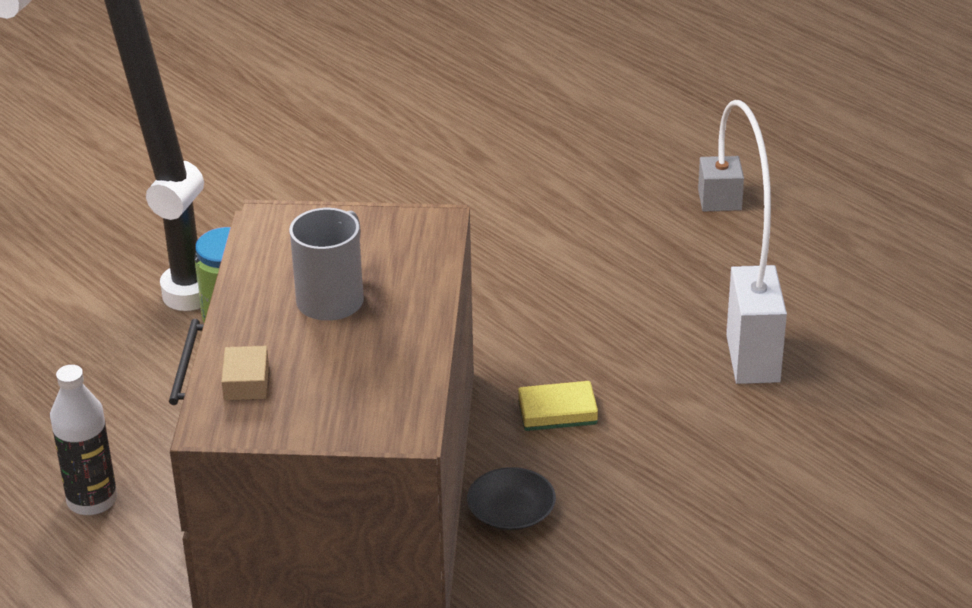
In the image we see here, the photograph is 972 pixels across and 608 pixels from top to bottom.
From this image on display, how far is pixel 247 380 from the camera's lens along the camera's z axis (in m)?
2.29

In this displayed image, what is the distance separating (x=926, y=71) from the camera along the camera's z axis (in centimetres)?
333.9

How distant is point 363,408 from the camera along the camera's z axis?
228.7 centimetres

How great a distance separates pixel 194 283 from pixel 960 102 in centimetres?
125.3

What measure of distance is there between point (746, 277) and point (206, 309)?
727mm

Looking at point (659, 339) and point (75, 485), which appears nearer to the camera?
point (75, 485)

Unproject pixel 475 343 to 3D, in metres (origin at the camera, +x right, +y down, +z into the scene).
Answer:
(-0.014, 0.054, 2.806)

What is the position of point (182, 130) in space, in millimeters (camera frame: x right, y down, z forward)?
(-473, -271, 3234)

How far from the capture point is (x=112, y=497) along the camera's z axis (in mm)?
2562

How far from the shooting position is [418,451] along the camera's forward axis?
87.81 inches

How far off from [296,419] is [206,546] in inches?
7.33

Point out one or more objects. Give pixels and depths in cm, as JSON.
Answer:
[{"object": "box", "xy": [245, 372], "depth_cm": 229.5}, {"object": "mug", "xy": [327, 263], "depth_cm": 236.1}]

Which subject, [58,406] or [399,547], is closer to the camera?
[399,547]

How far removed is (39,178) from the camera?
313.4 cm

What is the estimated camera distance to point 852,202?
3053 mm

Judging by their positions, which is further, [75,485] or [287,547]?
[75,485]

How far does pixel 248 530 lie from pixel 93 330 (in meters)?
0.64

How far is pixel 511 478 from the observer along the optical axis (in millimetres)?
2574
